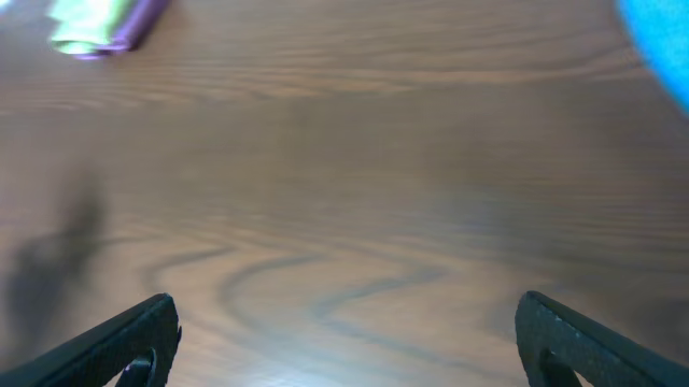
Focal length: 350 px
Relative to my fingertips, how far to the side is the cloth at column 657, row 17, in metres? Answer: Right 0.268 metres.
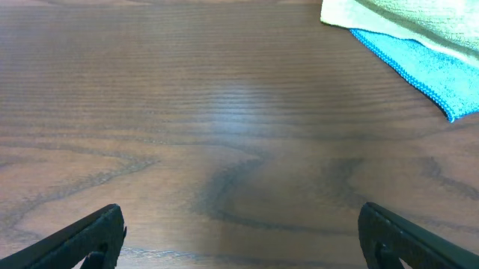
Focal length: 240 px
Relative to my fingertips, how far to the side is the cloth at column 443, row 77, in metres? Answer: Right 0.183 metres.
